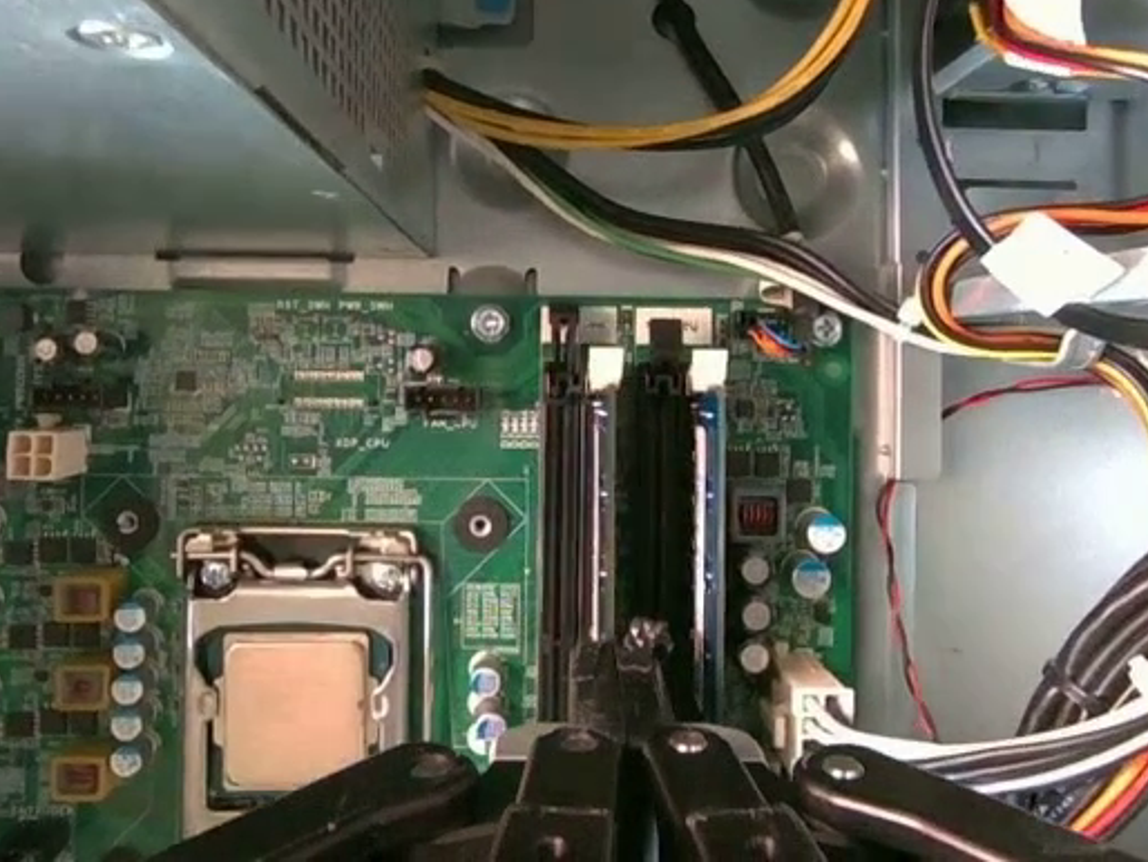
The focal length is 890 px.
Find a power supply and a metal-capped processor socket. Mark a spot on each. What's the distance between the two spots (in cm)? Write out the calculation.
Power supply: at (72, 83), depth ≈ 7.4 cm
Metal-capped processor socket: at (304, 706), depth ≈ 18.2 cm
Difference across the image ≈ 9.8 cm
Depth difference = 18.2 - 7.4 = 10.8 cm
Total distance = sqrt(difference across the image^2 + depth difference^2) = sqrt(9.8^2 + 10.8^2) = 14.6 cm
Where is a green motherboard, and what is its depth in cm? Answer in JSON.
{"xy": [340, 418], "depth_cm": 18.9}
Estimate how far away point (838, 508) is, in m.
0.190
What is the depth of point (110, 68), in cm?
6.9
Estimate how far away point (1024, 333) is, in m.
0.170
